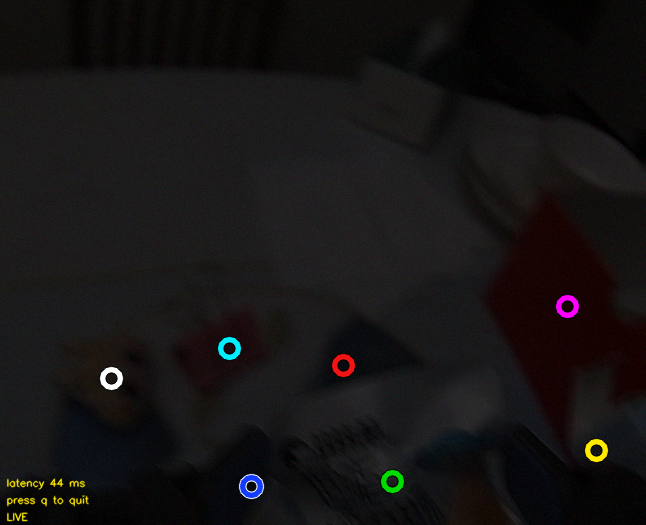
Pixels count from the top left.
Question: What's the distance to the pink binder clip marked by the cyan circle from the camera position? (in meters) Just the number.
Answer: 0.329

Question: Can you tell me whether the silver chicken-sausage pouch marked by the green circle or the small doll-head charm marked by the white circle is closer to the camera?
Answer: silver chicken-sausage pouch

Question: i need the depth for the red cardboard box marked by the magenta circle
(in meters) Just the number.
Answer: 0.336

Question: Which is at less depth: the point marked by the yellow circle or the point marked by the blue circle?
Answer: point marked by the blue circle

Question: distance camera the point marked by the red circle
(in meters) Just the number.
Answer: 0.357

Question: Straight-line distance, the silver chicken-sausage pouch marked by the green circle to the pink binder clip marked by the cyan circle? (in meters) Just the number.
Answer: 0.199

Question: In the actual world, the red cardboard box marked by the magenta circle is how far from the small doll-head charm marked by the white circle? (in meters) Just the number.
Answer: 0.274

